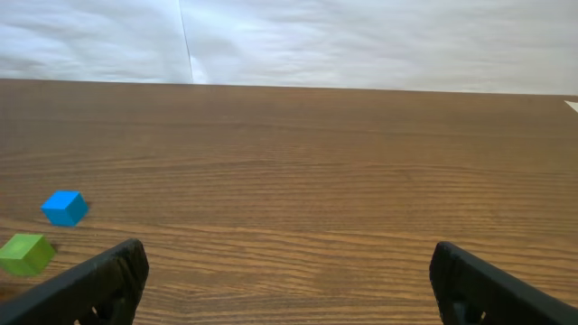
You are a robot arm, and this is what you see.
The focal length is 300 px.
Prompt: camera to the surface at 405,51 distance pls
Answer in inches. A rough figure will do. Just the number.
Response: 22

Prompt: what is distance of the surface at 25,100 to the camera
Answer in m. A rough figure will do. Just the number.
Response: 0.55

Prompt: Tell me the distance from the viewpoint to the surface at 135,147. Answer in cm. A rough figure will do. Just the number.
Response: 44

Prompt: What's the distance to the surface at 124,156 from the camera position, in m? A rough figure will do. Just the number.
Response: 0.42

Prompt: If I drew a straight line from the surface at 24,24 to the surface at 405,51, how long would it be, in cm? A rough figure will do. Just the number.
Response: 74

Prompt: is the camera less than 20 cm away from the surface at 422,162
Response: no

